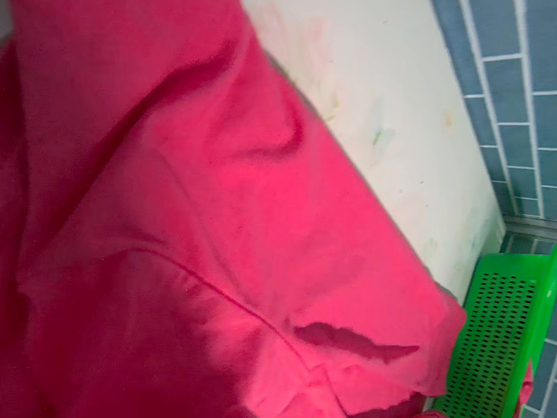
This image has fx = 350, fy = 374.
distance pixel (288, 245) and the magenta t-shirt near (152, 231)
Reply in plain English.
Answer:
About 9.7 cm apart.
which of the magenta t-shirt near (152, 231) and pixel (484, 32) does the camera see from farther away
Reply in plain English.
Answer:
It would be pixel (484, 32).
What depth would a depth sensor at the camera report for pixel (288, 245)? Reply in plain English.
Answer:
Around 20.6 cm.
Which object, pixel (68, 195) or pixel (394, 268), has more distance to the camera? Reply in plain English.
Answer:
pixel (394, 268)
What's the camera depth reading for pixel (471, 383)? Reply in plain English.
Answer:
The camera is 51.4 cm from pixel (471, 383).
Tell me the distance from the viewpoint to pixel (136, 99). Reply in plain English.
Answer:
11.9 cm.
For this image, determine the depth of pixel (516, 35). Reply in plain English.
Answer:
Estimated at 36.2 cm.
